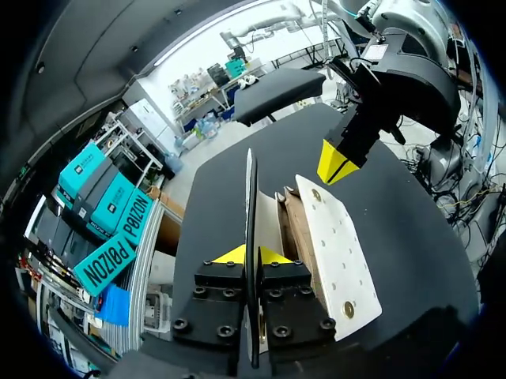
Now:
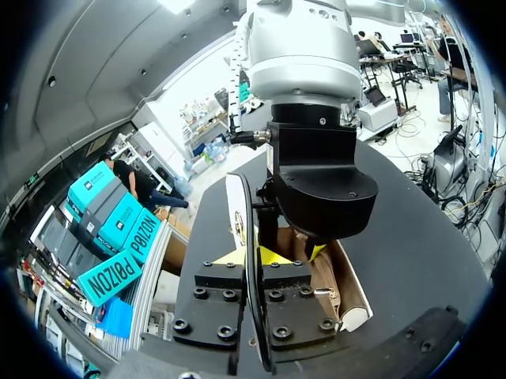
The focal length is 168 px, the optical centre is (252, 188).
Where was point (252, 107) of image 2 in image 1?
[247, 83]
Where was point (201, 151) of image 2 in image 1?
[192, 126]
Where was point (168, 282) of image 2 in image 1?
[162, 262]
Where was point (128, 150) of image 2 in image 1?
[118, 128]
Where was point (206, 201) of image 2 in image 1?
[200, 182]
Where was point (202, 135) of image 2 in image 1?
[194, 110]
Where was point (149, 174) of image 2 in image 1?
[140, 151]
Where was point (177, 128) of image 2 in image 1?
[168, 104]
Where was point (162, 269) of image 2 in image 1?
[155, 250]
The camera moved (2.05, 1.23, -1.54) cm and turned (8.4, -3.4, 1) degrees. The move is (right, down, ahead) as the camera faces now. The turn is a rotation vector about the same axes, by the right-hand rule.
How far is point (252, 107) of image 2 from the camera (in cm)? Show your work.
Match in image 1: (247, 83)
Lens distortion: too large to triangulate
Estimated depth: about 194.4 cm
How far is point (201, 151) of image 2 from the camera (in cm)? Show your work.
Match in image 1: (192, 126)
Lens distortion: too large to triangulate
Estimated depth: about 467.3 cm
